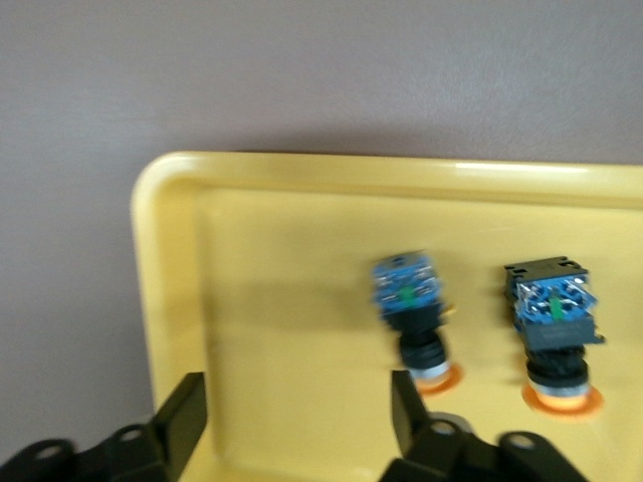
**Question:** Let me know the depth of the surface at (115, 343). (in m)
**Answer:** 0.292 m

**Question:** The surface at (67, 428) or the surface at (367, 248), farther from camera?
**Answer:** the surface at (67, 428)

**Question:** Is it the surface at (205, 188) or the tray located at (302, 171) that's closer to the camera?
**Answer:** the tray located at (302, 171)

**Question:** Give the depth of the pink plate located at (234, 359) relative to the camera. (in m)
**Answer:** I can't spot any pink plate.

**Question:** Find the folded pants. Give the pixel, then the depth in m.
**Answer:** The camera can't see the folded pants from here.

